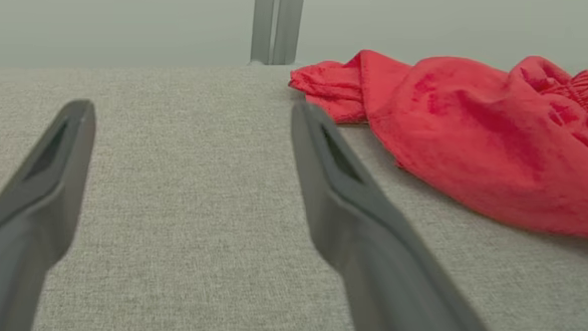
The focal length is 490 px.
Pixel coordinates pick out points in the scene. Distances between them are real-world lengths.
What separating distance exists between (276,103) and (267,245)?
170mm

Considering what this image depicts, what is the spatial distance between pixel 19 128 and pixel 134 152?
0.099 m

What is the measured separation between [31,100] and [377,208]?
0.388m

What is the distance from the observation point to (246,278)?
0.894 feet

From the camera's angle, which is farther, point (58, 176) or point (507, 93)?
point (507, 93)

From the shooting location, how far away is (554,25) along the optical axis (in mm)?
926

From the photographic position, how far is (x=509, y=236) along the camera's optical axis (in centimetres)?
33.1

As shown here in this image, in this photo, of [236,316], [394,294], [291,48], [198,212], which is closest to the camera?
[394,294]

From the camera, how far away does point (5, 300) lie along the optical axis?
0.201ft

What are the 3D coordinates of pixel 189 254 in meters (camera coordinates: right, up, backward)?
(-0.058, -0.049, -0.277)

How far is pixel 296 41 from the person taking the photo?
0.822m

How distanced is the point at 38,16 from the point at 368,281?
2.525ft

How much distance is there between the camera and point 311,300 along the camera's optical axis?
0.270m

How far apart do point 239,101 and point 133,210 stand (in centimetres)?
16.0

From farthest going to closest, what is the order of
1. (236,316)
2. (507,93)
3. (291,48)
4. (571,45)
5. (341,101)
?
(571,45) → (291,48) → (341,101) → (507,93) → (236,316)

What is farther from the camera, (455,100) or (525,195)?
(455,100)

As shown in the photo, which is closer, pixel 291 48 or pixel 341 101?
pixel 341 101

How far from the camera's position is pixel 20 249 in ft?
0.216

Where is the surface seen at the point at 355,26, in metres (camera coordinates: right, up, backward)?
(0.102, 0.230, -0.833)

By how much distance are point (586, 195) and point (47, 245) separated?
1.002 ft

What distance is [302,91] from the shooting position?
460 mm

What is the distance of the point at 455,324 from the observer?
70 millimetres

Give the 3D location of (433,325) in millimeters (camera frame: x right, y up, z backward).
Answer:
(17, -20, -70)
